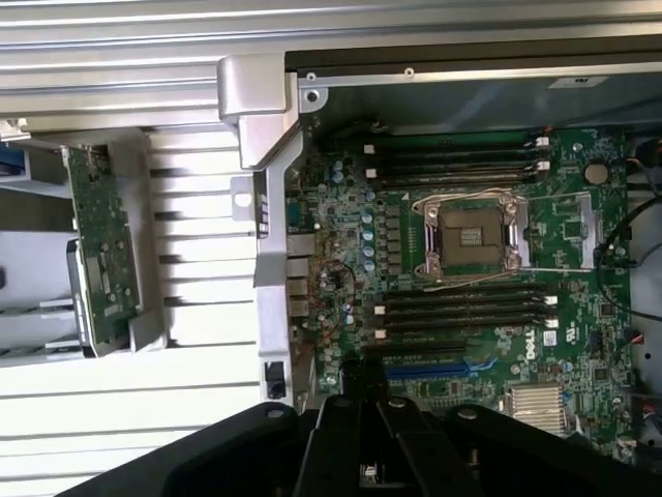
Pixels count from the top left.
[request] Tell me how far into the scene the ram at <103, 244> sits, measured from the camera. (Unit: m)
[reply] 0.315 metres
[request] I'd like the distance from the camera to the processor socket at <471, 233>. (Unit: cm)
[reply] 35.6 centimetres
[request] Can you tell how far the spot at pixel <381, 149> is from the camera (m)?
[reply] 0.351 metres
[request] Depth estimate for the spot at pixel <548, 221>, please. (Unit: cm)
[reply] 35.7 centimetres
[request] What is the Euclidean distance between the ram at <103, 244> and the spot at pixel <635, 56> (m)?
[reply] 0.362 metres
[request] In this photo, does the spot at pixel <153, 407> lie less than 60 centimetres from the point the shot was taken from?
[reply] yes
